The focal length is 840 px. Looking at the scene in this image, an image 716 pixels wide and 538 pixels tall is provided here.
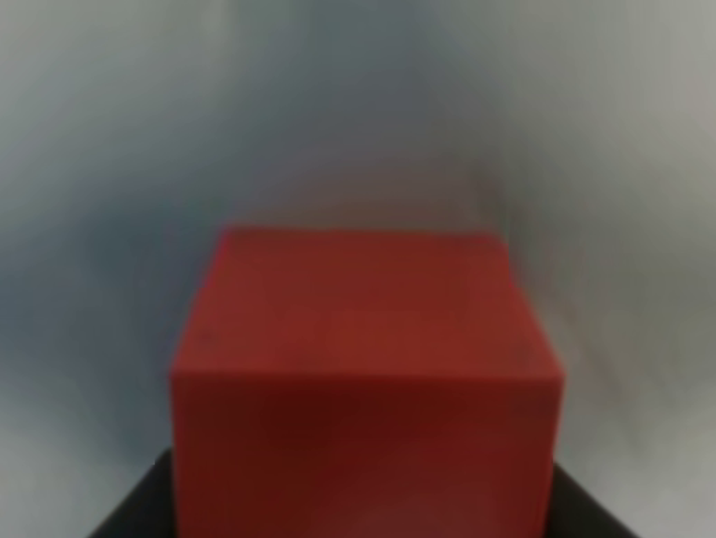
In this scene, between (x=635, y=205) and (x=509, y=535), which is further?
(x=635, y=205)

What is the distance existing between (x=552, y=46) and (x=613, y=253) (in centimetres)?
3.5

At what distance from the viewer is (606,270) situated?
137 mm

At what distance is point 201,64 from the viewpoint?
12.5 cm

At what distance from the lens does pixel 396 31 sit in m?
0.12

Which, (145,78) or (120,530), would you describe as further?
(145,78)

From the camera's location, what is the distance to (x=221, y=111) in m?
0.13

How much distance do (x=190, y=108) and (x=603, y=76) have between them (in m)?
0.06

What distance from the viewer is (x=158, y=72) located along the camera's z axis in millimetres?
125

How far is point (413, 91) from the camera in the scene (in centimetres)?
12.6

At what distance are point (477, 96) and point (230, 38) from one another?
0.124 feet

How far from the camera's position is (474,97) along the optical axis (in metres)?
0.13

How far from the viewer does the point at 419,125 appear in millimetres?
128

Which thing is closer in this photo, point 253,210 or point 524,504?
point 524,504

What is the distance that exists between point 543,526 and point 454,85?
64 mm

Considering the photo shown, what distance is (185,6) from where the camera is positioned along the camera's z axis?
12.2 centimetres

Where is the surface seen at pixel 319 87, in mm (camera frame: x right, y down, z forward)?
(-6, -27, 126)

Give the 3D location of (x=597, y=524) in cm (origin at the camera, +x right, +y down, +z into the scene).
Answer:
(2.7, 2.9, 9.7)

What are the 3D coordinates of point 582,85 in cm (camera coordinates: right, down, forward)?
(3.3, -2.7, 12.6)

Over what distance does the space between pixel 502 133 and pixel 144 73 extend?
0.06 metres
